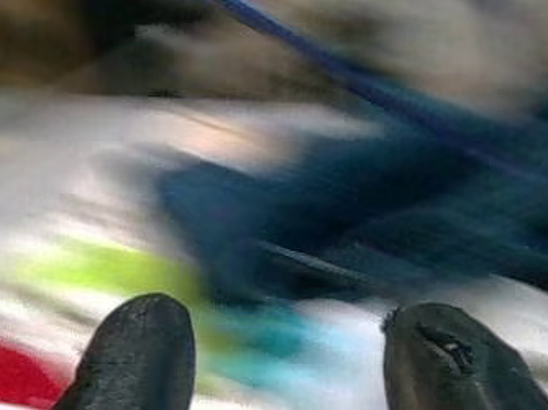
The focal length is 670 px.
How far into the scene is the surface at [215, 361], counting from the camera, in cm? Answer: The camera is 30.8 centimeters from the surface at [215, 361].
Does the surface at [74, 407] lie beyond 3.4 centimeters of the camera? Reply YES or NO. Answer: YES.
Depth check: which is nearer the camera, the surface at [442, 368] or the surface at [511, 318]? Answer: Should be the surface at [442, 368].
